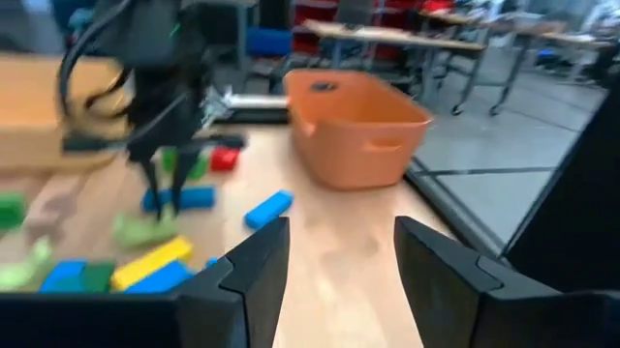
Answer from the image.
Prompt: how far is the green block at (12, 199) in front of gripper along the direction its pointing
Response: 0.223m.

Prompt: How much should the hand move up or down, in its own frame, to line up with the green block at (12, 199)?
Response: Down: 0.094m.

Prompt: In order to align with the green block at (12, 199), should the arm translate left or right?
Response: Left.

